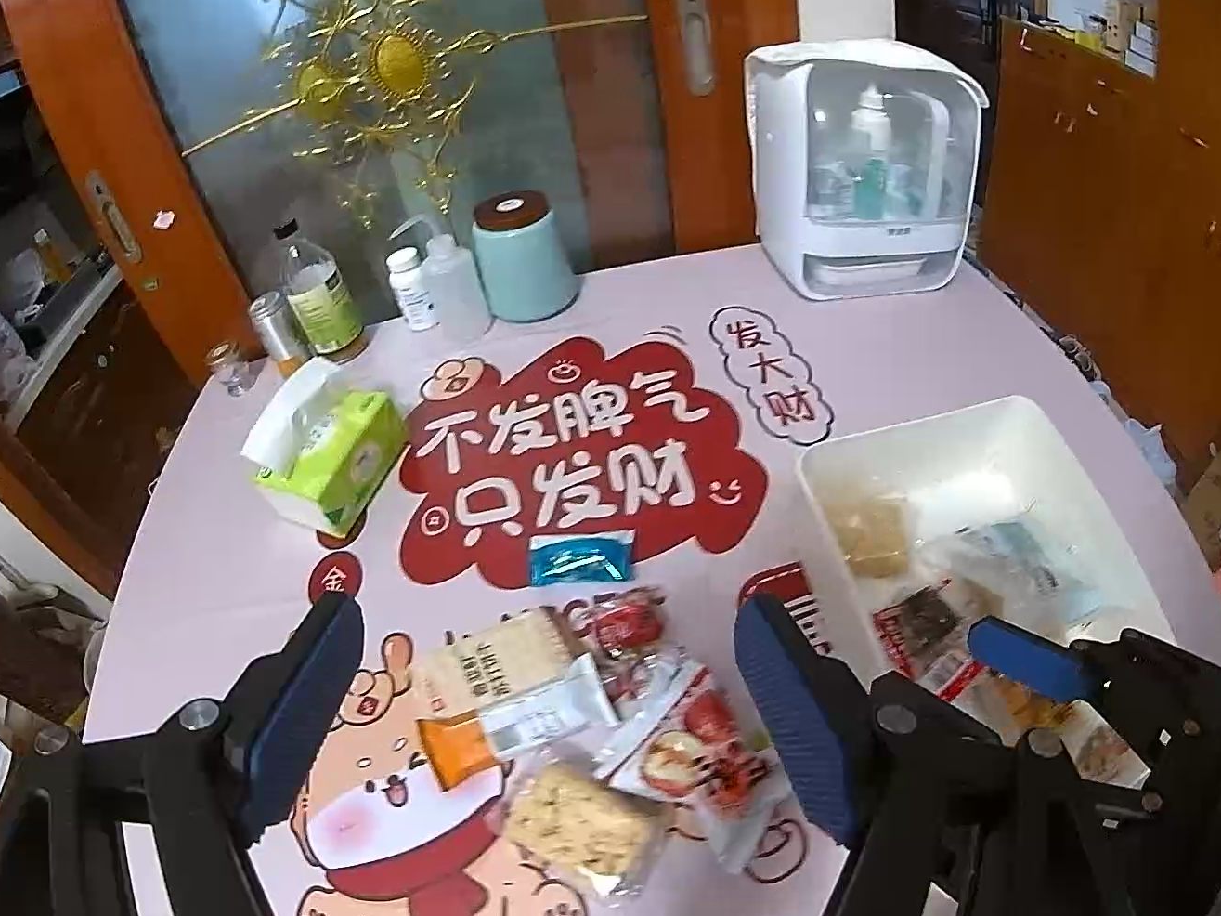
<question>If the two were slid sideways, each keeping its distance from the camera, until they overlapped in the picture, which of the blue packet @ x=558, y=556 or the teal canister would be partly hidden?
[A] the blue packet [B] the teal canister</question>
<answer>B</answer>
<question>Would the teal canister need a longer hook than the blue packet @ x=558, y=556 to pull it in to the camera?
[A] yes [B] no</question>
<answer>A</answer>
